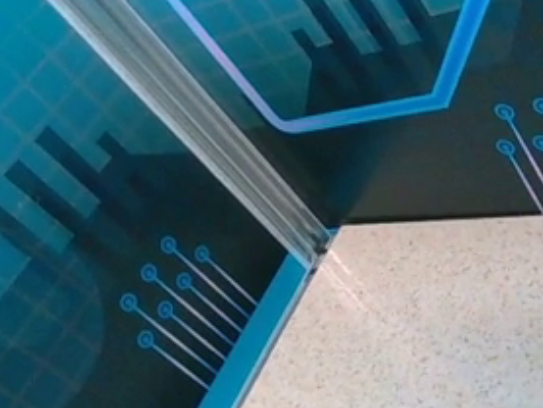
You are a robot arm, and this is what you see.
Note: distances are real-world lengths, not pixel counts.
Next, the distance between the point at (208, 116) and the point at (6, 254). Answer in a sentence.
The distance of the point at (208, 116) from the point at (6, 254) is about 24.6 centimeters.
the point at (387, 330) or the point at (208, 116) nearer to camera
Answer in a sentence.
The point at (387, 330) and the point at (208, 116) differ in depth, and the closer of them is the point at (387, 330).
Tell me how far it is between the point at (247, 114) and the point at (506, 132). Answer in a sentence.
The estimated distance from the point at (506, 132) to the point at (247, 114) is 29.3 centimeters.
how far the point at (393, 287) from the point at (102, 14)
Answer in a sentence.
Going straight from the point at (393, 287) to the point at (102, 14) covers 38.7 centimeters.
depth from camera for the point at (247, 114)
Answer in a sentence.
By my estimate, the point at (247, 114) is 82.7 centimeters from the camera.
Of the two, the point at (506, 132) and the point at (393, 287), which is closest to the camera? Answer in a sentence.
Between the point at (506, 132) and the point at (393, 287), the one more in the foreground is the point at (506, 132).
